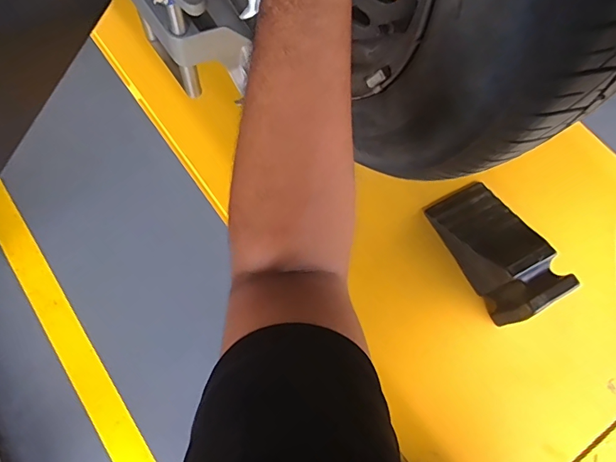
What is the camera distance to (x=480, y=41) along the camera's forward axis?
0.887 ft

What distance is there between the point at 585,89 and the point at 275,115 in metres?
0.186

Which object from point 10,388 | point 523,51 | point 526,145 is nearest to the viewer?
point 523,51

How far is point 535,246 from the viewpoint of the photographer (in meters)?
0.542

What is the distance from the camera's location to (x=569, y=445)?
51.6 cm

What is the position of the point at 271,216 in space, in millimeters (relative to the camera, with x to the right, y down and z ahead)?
(-23, -9, 281)

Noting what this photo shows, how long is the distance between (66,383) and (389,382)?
1.285 m

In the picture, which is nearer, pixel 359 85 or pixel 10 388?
pixel 359 85

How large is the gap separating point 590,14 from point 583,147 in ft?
1.519

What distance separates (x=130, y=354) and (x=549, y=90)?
1.552 metres

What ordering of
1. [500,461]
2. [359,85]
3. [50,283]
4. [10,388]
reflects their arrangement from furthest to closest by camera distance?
1. [50,283]
2. [10,388]
3. [500,461]
4. [359,85]

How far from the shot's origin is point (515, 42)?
0.258m

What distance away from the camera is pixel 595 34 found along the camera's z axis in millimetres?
237

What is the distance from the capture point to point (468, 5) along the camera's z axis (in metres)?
0.260

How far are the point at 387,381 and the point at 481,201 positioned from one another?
265 mm

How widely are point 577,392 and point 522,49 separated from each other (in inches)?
17.78

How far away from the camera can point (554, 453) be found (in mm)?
513

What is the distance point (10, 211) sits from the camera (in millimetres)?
1592

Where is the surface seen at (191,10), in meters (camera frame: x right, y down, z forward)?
(-0.097, -0.182, 0.371)

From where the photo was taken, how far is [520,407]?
537mm

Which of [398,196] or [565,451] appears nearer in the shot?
[565,451]

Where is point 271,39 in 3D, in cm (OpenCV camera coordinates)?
(-2.2, -11.5, 27.0)

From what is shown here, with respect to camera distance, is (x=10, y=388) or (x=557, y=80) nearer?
(x=557, y=80)
